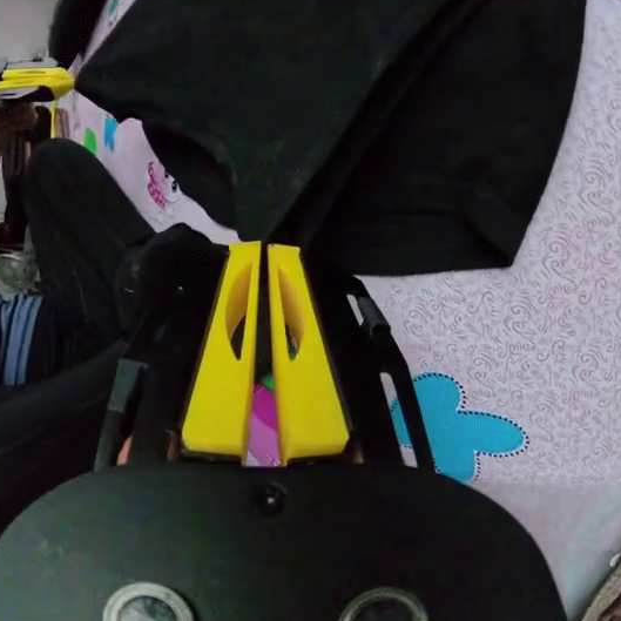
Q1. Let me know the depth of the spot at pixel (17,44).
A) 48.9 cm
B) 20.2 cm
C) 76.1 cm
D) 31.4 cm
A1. C

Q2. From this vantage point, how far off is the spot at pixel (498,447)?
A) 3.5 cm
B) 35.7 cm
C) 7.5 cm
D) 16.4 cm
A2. D

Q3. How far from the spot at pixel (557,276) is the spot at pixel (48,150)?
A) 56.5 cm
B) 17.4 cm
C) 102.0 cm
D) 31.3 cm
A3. A

